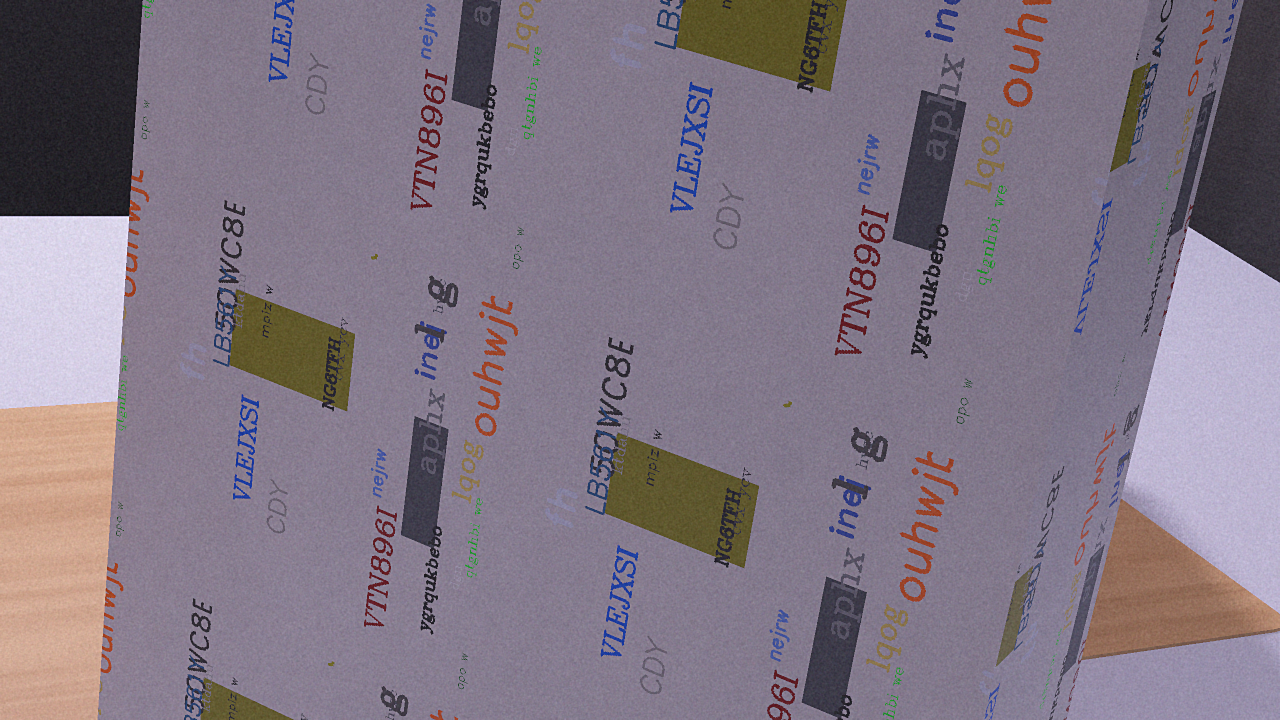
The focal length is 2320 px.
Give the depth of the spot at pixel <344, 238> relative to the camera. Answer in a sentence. It's 42 cm away.
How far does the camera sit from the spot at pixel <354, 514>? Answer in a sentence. The spot at pixel <354, 514> sits about 44 cm away.
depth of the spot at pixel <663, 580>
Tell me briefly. About 41 cm.
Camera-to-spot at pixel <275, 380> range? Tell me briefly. 44 cm, roughly.
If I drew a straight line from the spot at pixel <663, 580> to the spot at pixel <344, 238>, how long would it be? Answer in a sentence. The distance is about 9 cm.
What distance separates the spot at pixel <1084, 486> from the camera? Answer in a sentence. It's 39 cm away.
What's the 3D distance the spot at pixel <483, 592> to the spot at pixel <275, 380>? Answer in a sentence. It's about 6 cm.
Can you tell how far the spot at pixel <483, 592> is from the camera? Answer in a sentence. I'd say 43 cm.
